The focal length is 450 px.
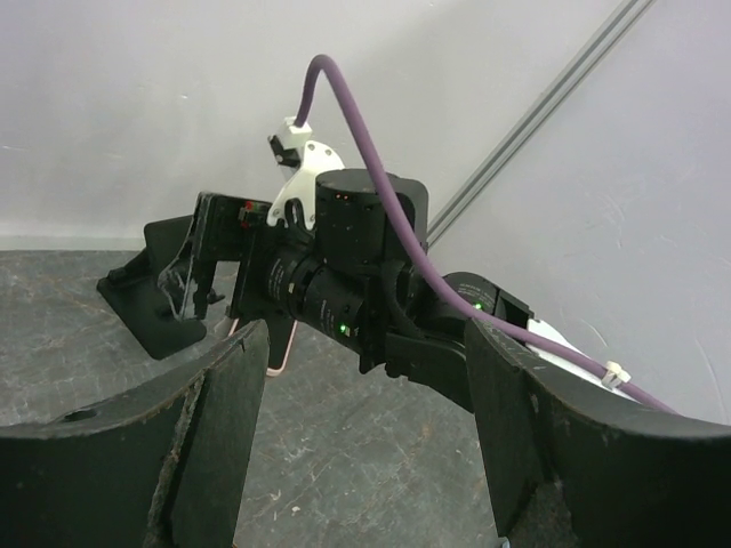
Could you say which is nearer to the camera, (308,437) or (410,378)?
(410,378)

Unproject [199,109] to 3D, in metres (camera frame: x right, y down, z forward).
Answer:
(-0.189, -0.182, 0.487)

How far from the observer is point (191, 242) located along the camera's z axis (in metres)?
0.34

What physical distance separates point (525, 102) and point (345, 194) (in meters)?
0.65

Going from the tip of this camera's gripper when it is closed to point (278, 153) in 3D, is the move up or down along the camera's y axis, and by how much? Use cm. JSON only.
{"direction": "up", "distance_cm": 11.1}

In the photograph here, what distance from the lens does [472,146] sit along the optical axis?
2.654 feet

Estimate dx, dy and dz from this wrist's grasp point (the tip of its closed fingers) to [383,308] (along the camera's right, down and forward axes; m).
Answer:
(0.009, 0.002, 0.133)

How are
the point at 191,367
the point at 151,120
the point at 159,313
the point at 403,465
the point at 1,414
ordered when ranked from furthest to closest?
1. the point at 403,465
2. the point at 159,313
3. the point at 151,120
4. the point at 1,414
5. the point at 191,367

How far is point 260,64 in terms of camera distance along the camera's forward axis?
1.579ft

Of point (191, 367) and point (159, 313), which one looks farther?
point (159, 313)

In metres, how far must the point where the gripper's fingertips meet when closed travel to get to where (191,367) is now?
0.06

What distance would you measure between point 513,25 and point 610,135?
253 mm

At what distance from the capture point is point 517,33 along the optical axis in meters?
0.64

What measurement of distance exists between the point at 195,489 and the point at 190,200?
21.56 inches

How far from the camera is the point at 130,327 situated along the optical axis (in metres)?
0.47

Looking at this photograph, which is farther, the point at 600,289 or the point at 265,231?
the point at 600,289

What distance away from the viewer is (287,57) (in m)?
0.49

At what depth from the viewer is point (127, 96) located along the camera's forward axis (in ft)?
1.43

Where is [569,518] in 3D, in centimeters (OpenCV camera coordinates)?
(3.3, 4.1, 7.5)

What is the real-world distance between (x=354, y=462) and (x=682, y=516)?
50.9 centimetres

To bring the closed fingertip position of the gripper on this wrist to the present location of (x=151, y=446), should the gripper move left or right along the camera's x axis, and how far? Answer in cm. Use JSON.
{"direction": "left", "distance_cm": 3.3}

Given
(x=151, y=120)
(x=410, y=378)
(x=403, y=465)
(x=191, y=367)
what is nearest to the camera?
(x=191, y=367)

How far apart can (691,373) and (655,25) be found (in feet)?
1.76

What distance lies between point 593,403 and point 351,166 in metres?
0.64

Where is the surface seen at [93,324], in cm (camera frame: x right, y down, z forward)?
(-28.7, 5.1, 45.6)

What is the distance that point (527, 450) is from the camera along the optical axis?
3.66 inches

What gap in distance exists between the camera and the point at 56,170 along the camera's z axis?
45.7cm
